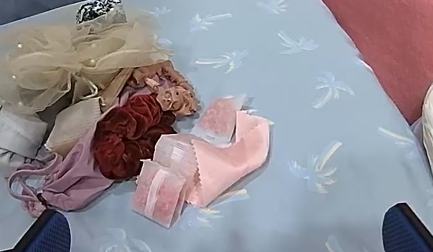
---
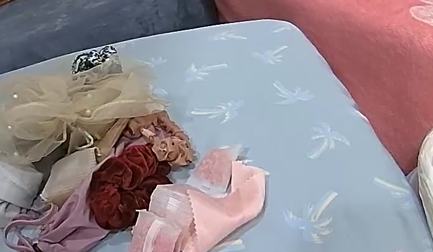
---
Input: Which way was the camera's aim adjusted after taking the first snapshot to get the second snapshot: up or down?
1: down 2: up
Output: 2
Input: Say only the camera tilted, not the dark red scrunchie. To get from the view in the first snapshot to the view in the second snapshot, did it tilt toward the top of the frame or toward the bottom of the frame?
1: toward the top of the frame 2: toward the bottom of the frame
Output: 1
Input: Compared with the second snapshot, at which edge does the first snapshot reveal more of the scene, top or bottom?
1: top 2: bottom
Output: 2
